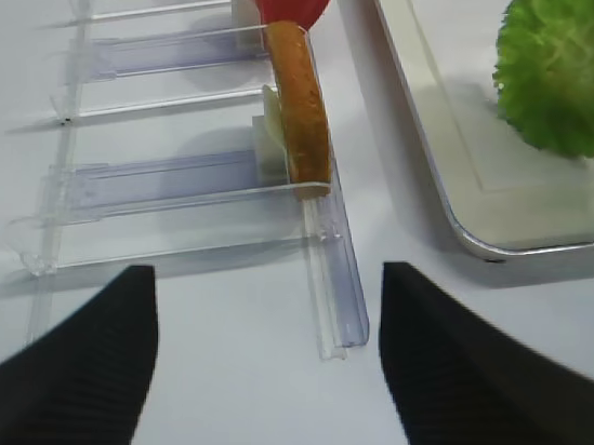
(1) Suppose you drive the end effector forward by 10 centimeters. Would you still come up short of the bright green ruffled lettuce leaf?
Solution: yes
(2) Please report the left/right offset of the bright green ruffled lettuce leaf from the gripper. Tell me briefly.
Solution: Looks like 18 centimeters to the right.
